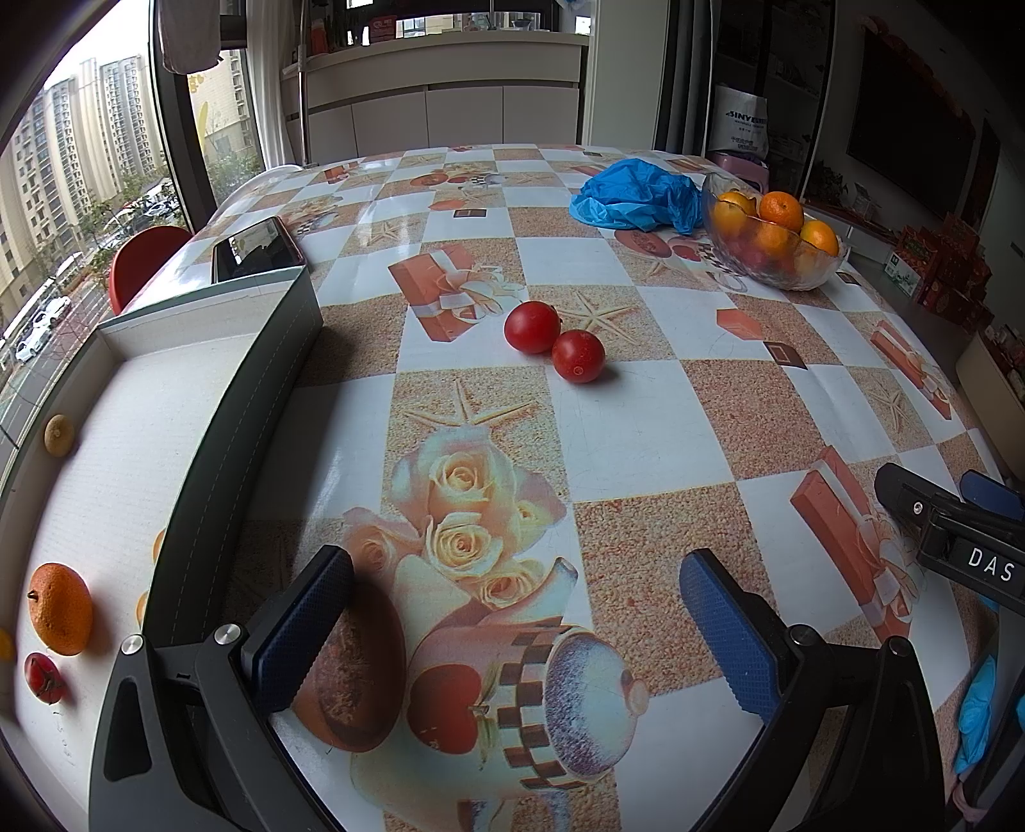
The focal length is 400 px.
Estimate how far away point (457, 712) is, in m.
0.088
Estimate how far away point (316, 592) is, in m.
0.084
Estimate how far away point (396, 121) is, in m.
1.089
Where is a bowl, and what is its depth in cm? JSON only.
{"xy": [774, 255], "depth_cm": 20.4}
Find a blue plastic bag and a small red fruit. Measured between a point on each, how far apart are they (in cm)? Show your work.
Blue plastic bag: at (631, 194), depth ≈ 25.4 cm
Small red fruit: at (578, 353), depth ≈ 14.9 cm
Difference across the image ≈ 16.8 cm
Depth difference = 25.4 − 14.9 = 10.5 cm
Distance = √(difference across the image² + depth difference²) = √(16.8² + 10.5²) = 19.8 cm
